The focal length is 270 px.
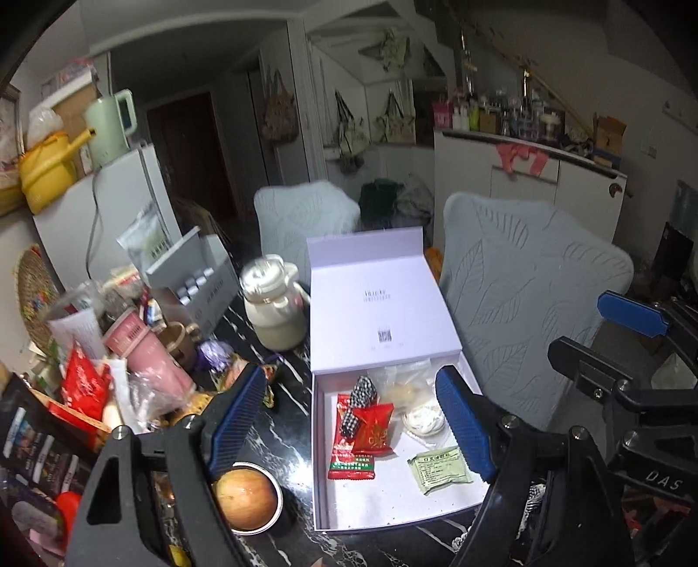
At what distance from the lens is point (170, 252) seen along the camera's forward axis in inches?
18.70

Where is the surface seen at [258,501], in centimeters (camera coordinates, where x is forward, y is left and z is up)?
(21.3, 9.6, -22.2)

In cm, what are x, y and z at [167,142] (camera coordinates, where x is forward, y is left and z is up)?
(243.0, 231.1, 195.4)

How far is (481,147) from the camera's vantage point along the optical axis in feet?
3.864

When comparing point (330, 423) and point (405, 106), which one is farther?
point (405, 106)

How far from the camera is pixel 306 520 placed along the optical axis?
0.793 ft

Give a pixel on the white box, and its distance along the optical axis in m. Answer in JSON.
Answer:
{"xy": [323, 458], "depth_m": 0.302}

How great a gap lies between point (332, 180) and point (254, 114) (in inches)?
58.92

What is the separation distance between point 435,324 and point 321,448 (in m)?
0.246

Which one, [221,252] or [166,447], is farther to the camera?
[221,252]

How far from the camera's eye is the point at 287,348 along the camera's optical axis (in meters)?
0.468

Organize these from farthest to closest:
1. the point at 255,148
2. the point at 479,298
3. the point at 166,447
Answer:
the point at 255,148 > the point at 479,298 > the point at 166,447

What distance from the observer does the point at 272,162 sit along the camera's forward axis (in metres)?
2.579

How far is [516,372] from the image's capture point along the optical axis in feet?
1.604

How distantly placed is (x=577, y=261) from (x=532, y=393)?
0.984 feet

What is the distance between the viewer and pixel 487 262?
517 mm

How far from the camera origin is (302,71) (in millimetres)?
1328

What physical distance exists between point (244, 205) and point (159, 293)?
3452 mm
